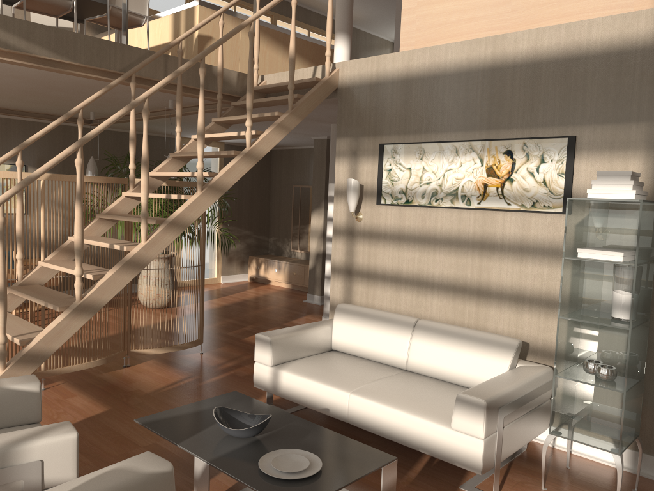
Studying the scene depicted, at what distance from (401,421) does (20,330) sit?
234 centimetres

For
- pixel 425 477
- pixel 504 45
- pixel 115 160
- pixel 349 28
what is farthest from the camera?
pixel 115 160

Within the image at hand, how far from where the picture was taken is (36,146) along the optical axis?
7371 millimetres

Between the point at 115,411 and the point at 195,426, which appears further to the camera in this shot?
the point at 115,411

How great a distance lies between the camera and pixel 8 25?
390cm

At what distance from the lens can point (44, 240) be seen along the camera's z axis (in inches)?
166

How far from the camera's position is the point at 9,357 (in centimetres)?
509

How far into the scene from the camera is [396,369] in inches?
152

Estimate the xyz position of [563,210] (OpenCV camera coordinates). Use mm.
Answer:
(1500, -225, 3591)

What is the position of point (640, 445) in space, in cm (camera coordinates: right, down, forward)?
(172, 109, 310)

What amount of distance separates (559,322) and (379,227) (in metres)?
1.86

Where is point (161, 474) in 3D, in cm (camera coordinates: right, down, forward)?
(-58, 81, 199)

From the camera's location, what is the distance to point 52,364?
435 centimetres

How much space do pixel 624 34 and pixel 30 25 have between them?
154 inches

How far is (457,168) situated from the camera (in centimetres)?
409

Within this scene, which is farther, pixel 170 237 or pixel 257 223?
pixel 257 223

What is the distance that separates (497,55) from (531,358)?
2.06 m

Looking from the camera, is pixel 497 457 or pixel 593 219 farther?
pixel 593 219

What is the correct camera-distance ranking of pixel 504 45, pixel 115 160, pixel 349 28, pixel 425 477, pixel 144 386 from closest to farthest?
pixel 425 477 → pixel 504 45 → pixel 144 386 → pixel 349 28 → pixel 115 160

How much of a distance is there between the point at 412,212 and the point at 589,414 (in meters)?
1.86

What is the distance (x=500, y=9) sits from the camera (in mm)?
4052

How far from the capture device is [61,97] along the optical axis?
594 cm

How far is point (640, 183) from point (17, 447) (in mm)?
3095
